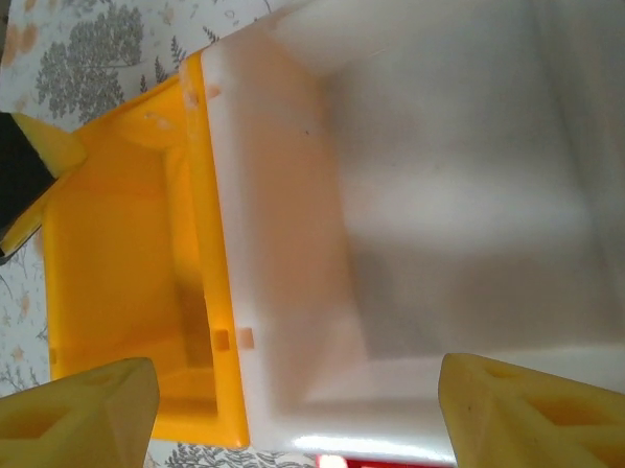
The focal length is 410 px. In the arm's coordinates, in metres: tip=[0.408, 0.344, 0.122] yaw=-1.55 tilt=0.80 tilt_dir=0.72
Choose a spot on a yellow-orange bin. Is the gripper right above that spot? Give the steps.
Yellow-orange bin: at (113, 282)
Spot straight below the gripper: (425, 326)
Offset right in the image ≈ -0.152 m
Offset up in the image ≈ 0.021 m
Image right, in the arm's axes = (cos(yaw), sin(yaw)) = (cos(-1.55), sin(-1.55)) = (0.021, -1.000)
Image up, in the arm's axes = (-sin(yaw), cos(yaw)) = (1.000, 0.021)
Move = offset right * image right + offset up * image up = -0.152 * (0.021, -1.000) + 0.021 * (1.000, 0.021) = (0.018, 0.152) m
Target = tip + move = (0.408, 0.344) + (0.018, 0.152) = (0.426, 0.496) m
Length of the move = sqrt(0.018^2 + 0.152^2) = 0.153 m
Lined up (within 0.02 m)? 0.153 >= 0.02, so no
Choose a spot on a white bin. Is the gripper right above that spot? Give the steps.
White bin: at (270, 282)
Spot straight below the gripper: (425, 326)
Offset right in the image ≈ -0.034 m
Offset up in the image ≈ 0.021 m
Image right, in the arm's axes = (cos(yaw), sin(yaw)) = (cos(-1.55), sin(-1.55)) = (0.021, -1.000)
Image up, in the arm's axes = (-sin(yaw), cos(yaw)) = (1.000, 0.021)
Move = offset right * image right + offset up * image up = -0.034 * (0.021, -1.000) + 0.021 * (1.000, 0.021) = (0.020, 0.034) m
Target = tip + move = (0.408, 0.344) + (0.020, 0.034) = (0.428, 0.378) m
Length of the move = sqrt(0.020^2 + 0.034^2) = 0.039 m
Lined up (within 0.02 m)? 0.039 >= 0.02, so no
